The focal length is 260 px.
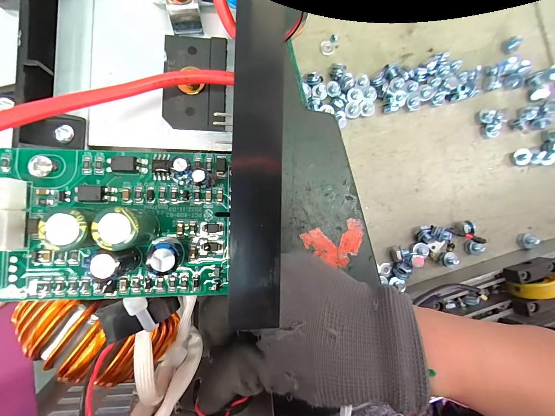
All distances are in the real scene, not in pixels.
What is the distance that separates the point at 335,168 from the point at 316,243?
69 mm

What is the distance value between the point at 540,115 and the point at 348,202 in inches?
12.85

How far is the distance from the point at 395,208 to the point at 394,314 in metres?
0.227

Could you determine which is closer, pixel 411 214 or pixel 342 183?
pixel 342 183

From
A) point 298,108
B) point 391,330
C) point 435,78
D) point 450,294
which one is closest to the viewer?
point 391,330

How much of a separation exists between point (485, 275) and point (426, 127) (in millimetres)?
192

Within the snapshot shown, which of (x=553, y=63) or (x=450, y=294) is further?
(x=553, y=63)

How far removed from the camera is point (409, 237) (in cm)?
33.2

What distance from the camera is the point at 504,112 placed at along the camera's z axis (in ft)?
1.120

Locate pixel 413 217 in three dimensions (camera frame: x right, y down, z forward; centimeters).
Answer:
(17.1, 1.2, 33.3)

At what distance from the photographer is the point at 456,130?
1.136ft

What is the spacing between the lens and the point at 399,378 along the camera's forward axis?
116 mm

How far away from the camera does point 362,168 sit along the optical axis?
33.1 centimetres

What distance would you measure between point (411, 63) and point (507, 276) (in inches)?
11.23

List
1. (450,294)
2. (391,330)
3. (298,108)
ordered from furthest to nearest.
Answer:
(450,294), (298,108), (391,330)

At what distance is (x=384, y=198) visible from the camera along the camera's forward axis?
1.095ft

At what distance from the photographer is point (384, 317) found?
5.15 inches

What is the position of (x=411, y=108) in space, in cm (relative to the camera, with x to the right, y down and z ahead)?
(17.0, -12.7, 33.7)

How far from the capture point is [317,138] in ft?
0.773

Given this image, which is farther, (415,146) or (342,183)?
(415,146)

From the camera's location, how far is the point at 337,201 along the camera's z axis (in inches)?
9.27

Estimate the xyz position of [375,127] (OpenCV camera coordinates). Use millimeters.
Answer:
(124, -103, 337)

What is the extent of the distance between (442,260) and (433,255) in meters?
0.011
